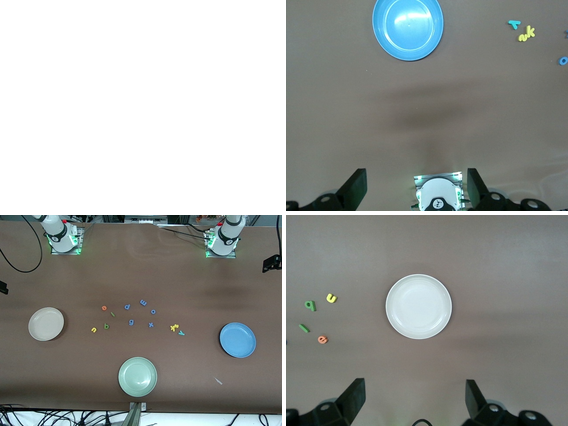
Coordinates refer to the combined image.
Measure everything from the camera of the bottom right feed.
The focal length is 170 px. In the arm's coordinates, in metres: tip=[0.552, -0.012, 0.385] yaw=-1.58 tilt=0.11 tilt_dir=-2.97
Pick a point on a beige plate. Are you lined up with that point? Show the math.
Beige plate: pixel (418, 306)
Going straight down, the gripper lands at: (420, 313)
Offset right in the image ≈ -0.008 m
Offset up in the image ≈ 0.021 m
Image right, in the arm's axes = (cos(yaw), sin(yaw)) = (cos(-1.58), sin(-1.58)) = (-0.009, -1.000)
Image up, in the arm's axes = (-sin(yaw), cos(yaw)) = (1.000, -0.009)
Move = offset right · image right + offset up · image up = -0.008 · (-0.009, -1.000) + 0.021 · (1.000, -0.009) = (0.021, 0.008) m
Target = tip + move = (0.552, -0.012) + (0.021, 0.008) = (0.573, -0.004) m
Length of the move = √(0.021² + 0.008²) = 0.022 m
Lined up (within 0.02 m)? 0.022 ≥ 0.02, so no
